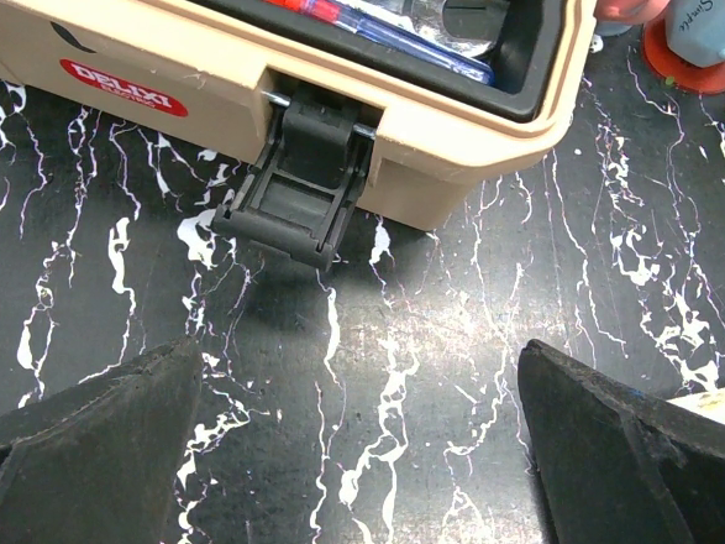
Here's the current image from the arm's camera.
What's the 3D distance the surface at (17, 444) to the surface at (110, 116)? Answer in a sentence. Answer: I'd say 36.2 cm.
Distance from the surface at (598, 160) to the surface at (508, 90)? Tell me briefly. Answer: Somewhere around 21.1 cm.
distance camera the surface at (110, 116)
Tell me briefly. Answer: About 38.3 cm.
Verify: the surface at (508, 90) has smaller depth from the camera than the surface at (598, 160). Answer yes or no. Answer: Yes.
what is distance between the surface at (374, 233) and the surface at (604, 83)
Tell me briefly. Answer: Looks like 22.4 cm.
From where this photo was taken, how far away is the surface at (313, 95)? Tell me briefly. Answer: Around 22.6 cm.
